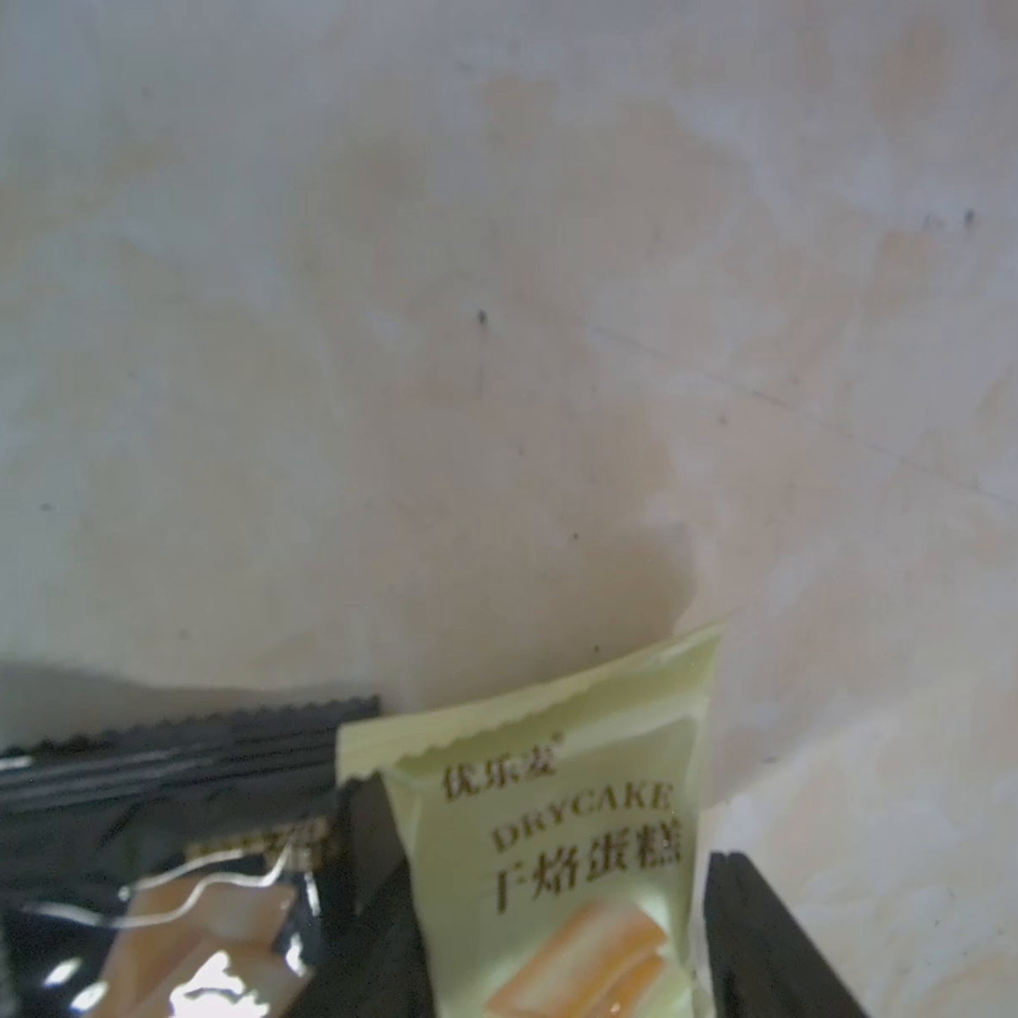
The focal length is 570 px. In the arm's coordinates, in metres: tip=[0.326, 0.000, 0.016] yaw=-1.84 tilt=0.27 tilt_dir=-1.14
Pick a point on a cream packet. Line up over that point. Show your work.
Cream packet: pixel (534, 758)
Spot straight below the gripper: (581, 854)
Gap right in the picture ~ -0.009 m
Gap up in the picture ~ 0.026 m
Picture right, in the arm's axes = (cos(yaw), sin(yaw)) = (cos(-1.84), sin(-1.84)) = (-0.266, -0.964)
Picture up, in the arm's axes = (-sin(yaw), cos(yaw)) = (0.964, -0.266)
Move = gap right * picture right + gap up * picture up = -0.009 * (-0.266, -0.964) + 0.026 * (0.964, -0.266) = (0.027, 0.002) m
Goal = tip + move = (0.326, 0.000) + (0.027, 0.002) = (0.353, 0.002) m
Distance to move = sqrt(0.027**2 + 0.002**2) = 0.027 m
Lined up before the move (within 0.02 m)? 0.027 >= 0.02, so no
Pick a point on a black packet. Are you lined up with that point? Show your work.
Black packet: pixel (128, 794)
Spot straight below the gripper: (581, 854)
Gap right in the picture ~ -0.062 m
Gap up in the picture ~ 0.022 m
Picture right, in the arm's axes = (cos(yaw), sin(yaw)) = (cos(-1.84), sin(-1.84)) = (-0.266, -0.964)
Picture up, in the arm's axes = (-sin(yaw), cos(yaw)) = (0.964, -0.266)
Move = gap right * picture right + gap up * picture up = -0.062 * (-0.266, -0.964) + 0.022 * (0.964, -0.266) = (0.038, 0.054) m
Goal = tip + move = (0.326, 0.000) + (0.038, 0.054) = (0.364, 0.054) m
Distance to move = sqrt(0.038**2 + 0.054**2) = 0.066 m
Lined up (within 0.02 m)? 0.066 >= 0.02, so no
